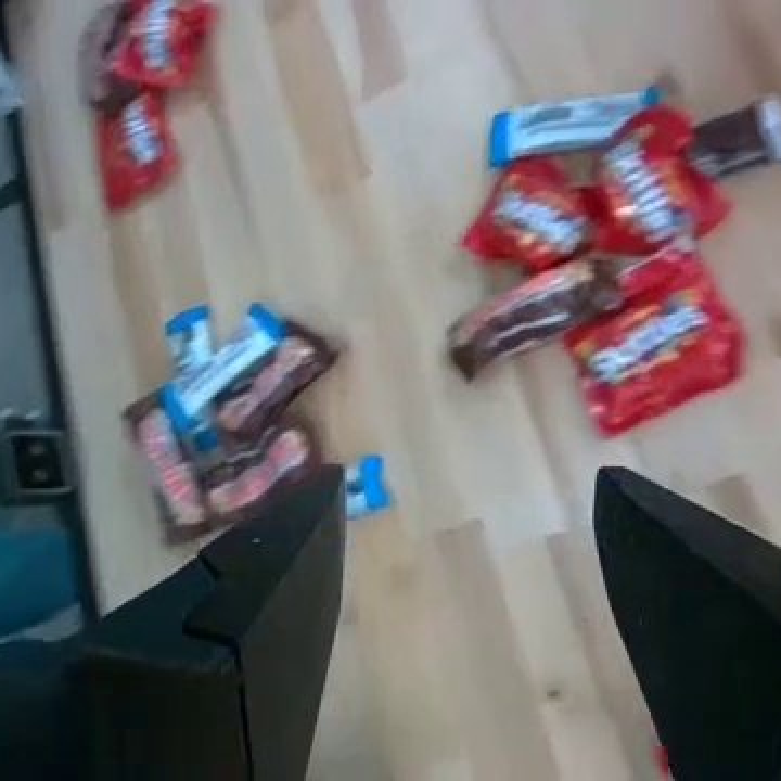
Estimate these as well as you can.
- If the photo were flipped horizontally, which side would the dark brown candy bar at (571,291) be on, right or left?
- Left.
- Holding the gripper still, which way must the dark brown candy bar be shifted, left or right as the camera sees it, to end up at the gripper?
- Left.
